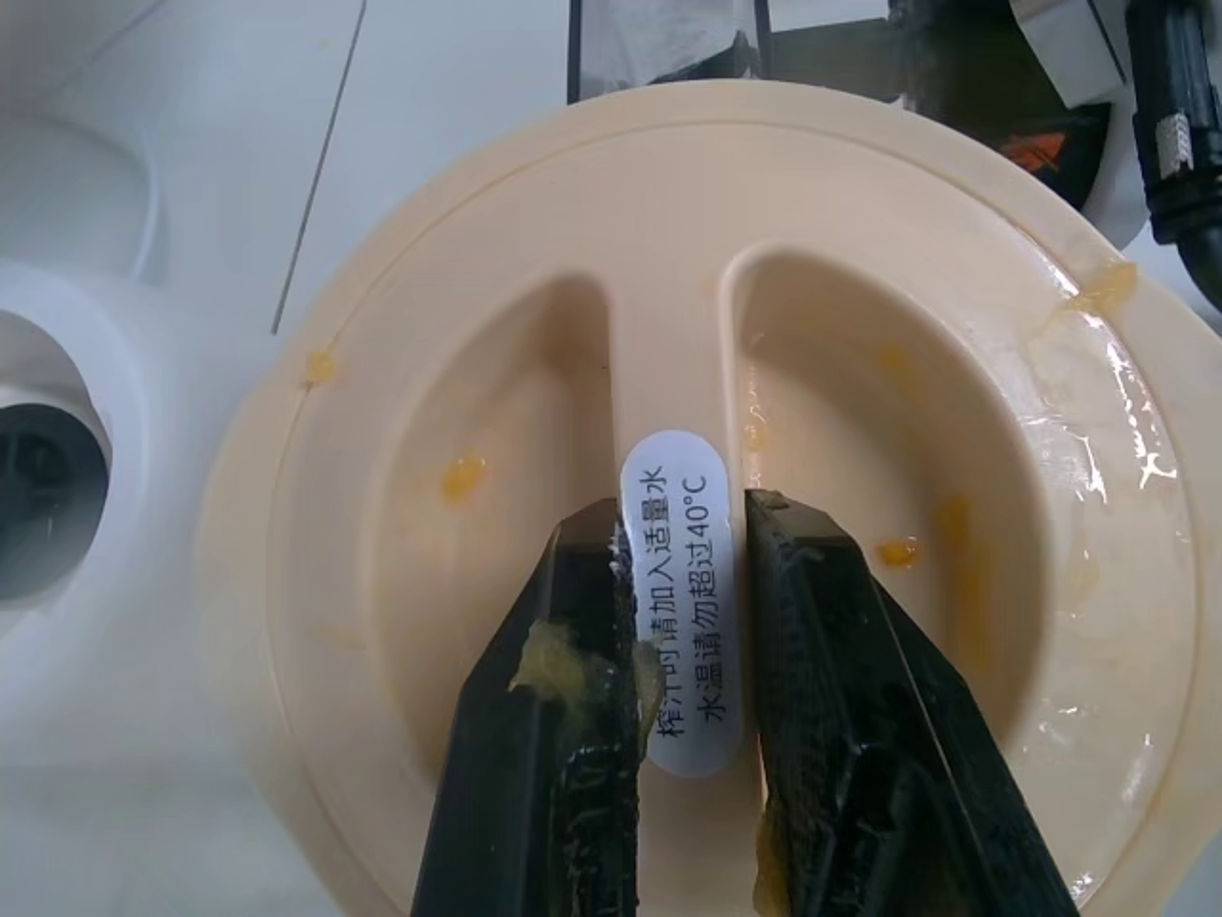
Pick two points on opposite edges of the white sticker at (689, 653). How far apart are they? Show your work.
Actual span ≈ 4.1 cm
Edge pixels: (669, 430), (701, 776)
Span in pixels = √((701 - 669)² + (776 - 430)²) = 347 px
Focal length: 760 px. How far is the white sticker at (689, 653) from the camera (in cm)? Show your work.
Distance = focal length · actual span / span in pixels = 760 · 4.1 / 347 = 9.0 cm
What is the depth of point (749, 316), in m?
0.108
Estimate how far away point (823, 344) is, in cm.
11.0
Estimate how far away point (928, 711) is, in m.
0.062
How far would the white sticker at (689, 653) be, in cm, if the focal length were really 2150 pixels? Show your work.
Distance = focal length · actual span / span in pixels = 2150 · 4.1 / 347 = 25.4 cm
